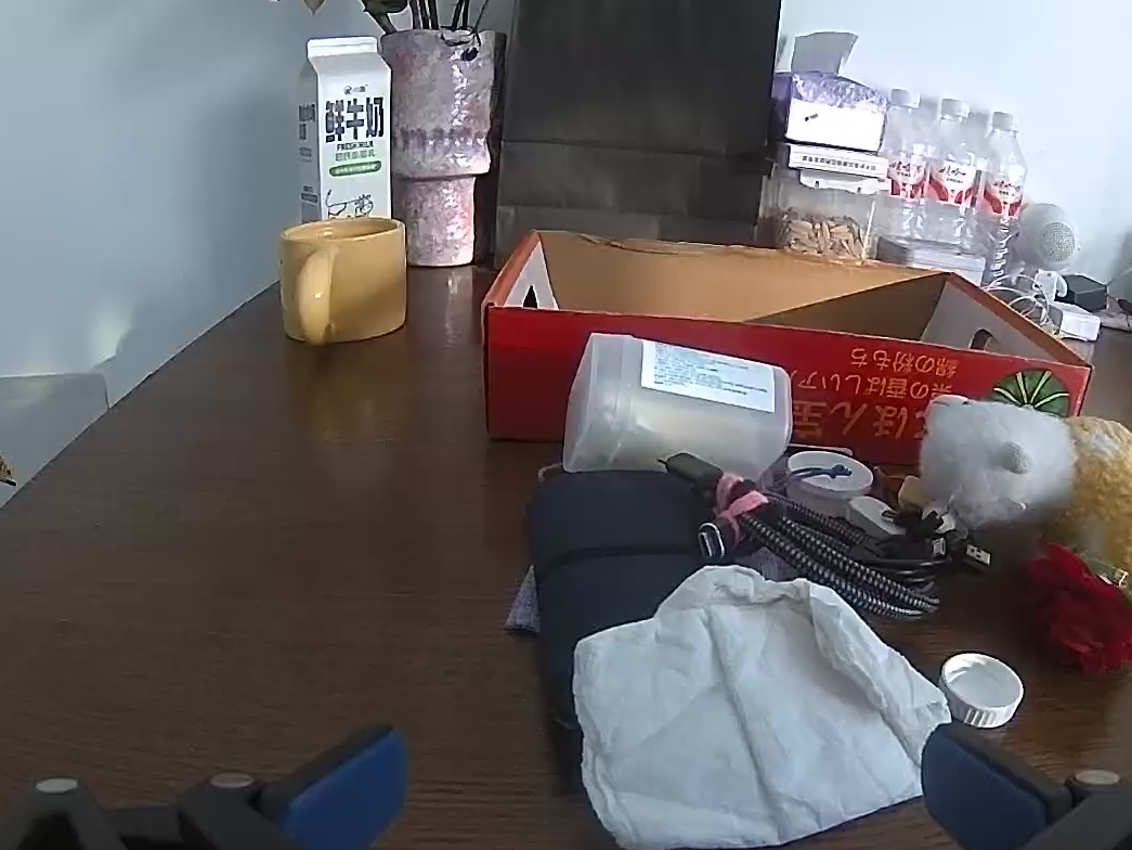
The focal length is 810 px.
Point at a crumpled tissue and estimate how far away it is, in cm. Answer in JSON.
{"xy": [745, 719], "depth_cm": 21.1}
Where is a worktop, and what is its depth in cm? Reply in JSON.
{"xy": [183, 568], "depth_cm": 28.9}
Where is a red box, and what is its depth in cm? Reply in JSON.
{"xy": [887, 377], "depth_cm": 39.0}
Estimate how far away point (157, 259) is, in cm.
79.3
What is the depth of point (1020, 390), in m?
0.40
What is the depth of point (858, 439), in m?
0.41
